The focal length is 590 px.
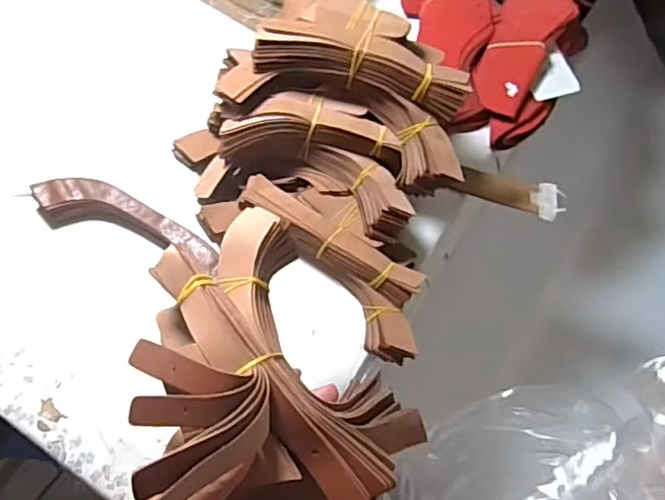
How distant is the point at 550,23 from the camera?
72.8 cm

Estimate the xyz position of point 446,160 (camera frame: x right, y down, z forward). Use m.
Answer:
(0.097, -0.081, 0.558)

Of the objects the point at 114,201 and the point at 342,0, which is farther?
the point at 114,201

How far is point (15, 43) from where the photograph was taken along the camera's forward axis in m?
0.734

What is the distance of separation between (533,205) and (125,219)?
434mm

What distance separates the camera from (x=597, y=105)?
118.3cm

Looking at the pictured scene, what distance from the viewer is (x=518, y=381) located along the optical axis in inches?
40.45

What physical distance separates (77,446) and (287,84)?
0.401m

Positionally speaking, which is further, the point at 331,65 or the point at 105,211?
the point at 105,211

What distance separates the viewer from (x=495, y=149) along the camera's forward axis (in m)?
0.727

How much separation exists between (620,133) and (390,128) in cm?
78.4

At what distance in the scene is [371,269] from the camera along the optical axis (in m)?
0.584

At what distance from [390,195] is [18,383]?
409 mm

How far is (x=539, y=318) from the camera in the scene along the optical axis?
102.6 cm

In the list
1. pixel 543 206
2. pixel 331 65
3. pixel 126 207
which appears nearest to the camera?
pixel 331 65

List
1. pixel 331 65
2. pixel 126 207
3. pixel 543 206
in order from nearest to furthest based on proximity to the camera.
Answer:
pixel 331 65 < pixel 126 207 < pixel 543 206

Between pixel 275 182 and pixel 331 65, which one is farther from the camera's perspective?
pixel 275 182

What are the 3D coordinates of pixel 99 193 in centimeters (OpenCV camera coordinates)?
(-25.0, -6.1, 59.5)

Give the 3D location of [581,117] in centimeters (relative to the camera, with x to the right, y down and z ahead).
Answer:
(44.1, -24.4, 117.5)

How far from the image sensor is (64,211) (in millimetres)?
597

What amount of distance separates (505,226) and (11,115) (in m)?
0.763

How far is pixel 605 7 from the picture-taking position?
114.0 centimetres

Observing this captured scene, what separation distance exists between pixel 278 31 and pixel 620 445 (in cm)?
39.8
